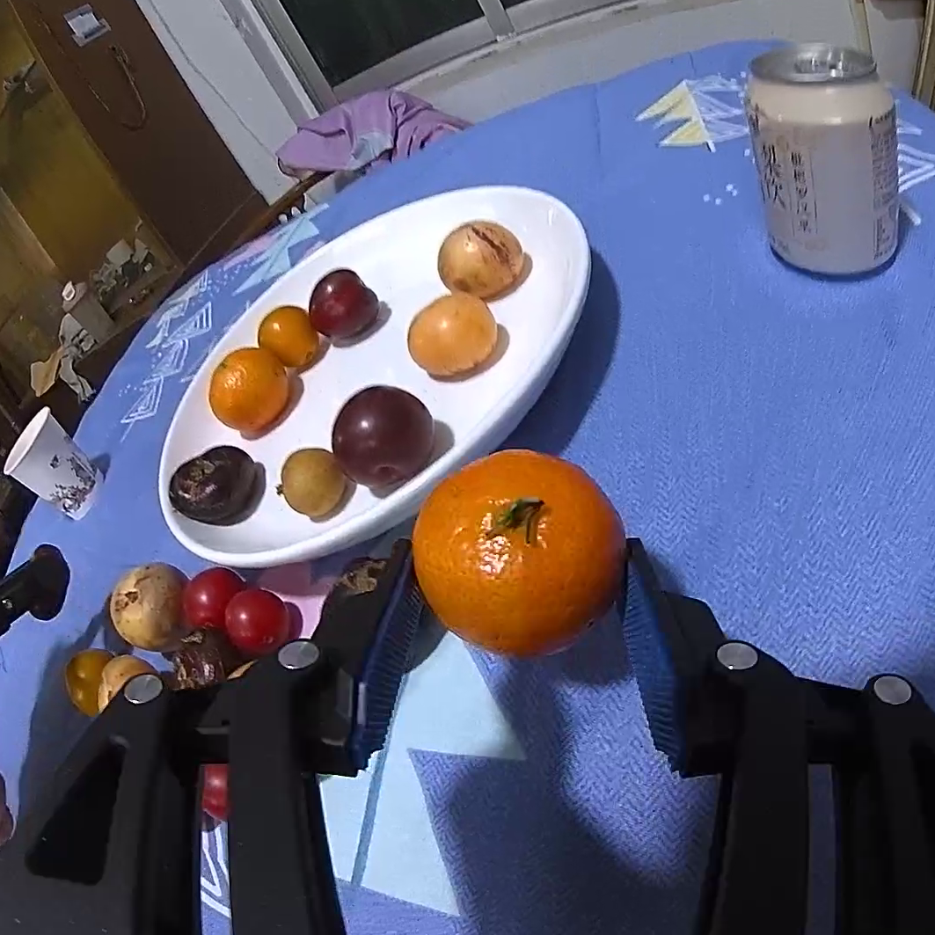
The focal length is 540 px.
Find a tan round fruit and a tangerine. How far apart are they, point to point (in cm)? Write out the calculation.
Tan round fruit: at (451, 338), depth ≈ 22.4 cm
Tangerine: at (519, 540), depth ≈ 10.0 cm
Offset across the image ≈ 6.3 cm
Depth offset = 22.4 - 10.0 = 12.4 cm
Distance = sqrt(offset across the image^2 + depth offset^2) = sqrt(6.3^2 + 12.4^2) = 13.9 cm
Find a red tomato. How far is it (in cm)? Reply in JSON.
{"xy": [260, 620], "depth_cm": 17.7}
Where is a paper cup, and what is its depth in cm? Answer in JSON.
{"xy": [65, 469], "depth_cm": 33.0}
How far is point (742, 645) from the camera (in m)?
0.078
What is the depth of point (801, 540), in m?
0.140
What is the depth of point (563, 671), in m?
0.144
